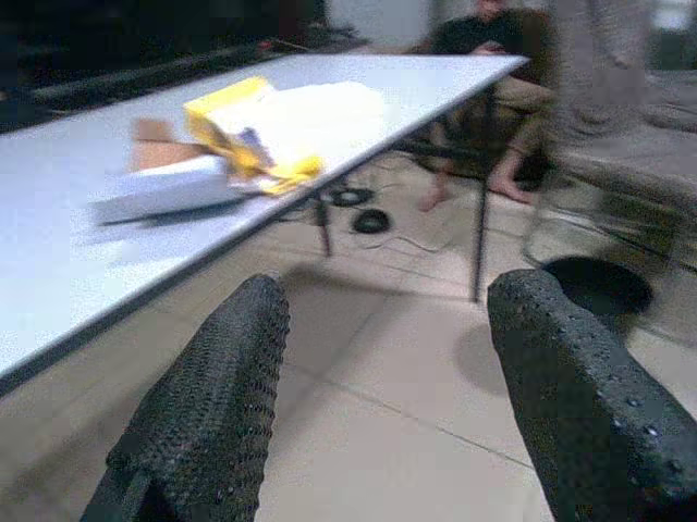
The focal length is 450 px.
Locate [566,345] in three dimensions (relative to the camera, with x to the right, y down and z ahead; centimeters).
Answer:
(3.5, 1.4, 6.9)

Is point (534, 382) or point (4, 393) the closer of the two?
point (534, 382)

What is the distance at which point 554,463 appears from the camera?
0.233ft

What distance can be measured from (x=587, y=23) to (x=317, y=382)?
3.770 ft

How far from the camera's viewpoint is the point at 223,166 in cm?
36.9

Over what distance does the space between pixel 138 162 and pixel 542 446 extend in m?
0.535

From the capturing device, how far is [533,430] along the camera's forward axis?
79mm

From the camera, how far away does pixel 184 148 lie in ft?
1.693

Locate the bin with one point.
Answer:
(597, 286)

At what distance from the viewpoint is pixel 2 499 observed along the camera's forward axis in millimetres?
915

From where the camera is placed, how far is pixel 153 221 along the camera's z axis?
16.90 inches

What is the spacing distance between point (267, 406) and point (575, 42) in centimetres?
131.9

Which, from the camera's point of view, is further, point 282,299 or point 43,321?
point 43,321

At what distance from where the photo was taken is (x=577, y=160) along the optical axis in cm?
114.5

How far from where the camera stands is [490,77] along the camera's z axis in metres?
0.800

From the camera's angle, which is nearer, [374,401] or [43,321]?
[43,321]

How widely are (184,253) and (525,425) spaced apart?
0.340 meters

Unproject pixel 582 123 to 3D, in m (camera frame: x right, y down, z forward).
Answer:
(0.638, -0.374, 1.191)
